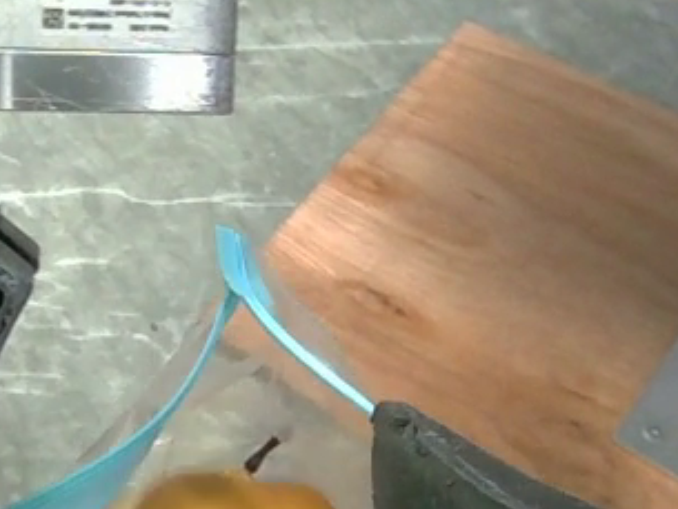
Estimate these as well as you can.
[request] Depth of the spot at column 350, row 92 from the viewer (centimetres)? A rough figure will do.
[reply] Roughly 53 centimetres
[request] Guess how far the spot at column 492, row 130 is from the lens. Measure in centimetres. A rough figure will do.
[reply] Roughly 50 centimetres
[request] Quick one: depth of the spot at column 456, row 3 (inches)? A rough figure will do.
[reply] Roughly 22 inches
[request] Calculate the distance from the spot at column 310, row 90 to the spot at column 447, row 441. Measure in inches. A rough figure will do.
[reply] Roughly 17 inches
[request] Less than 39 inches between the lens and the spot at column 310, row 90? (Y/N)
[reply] Y
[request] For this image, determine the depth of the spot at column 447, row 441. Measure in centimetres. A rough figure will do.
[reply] Roughly 13 centimetres
